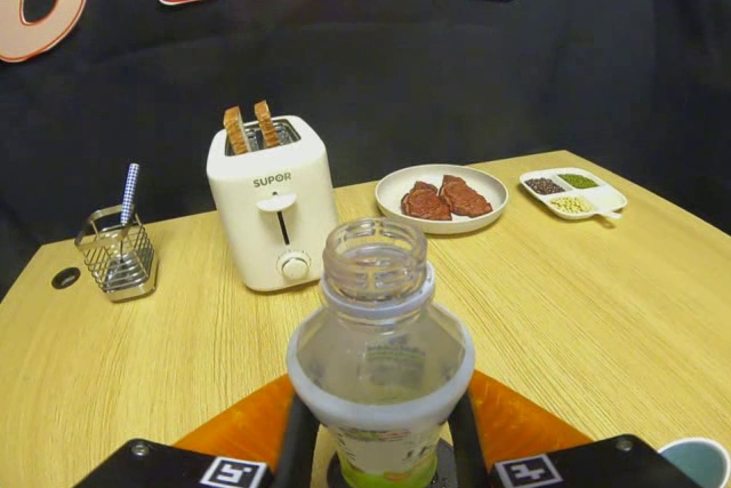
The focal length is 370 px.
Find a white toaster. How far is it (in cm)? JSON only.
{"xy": [270, 182], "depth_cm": 33.0}
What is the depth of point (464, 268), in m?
0.420
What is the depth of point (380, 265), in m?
0.092
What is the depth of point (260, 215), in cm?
34.1
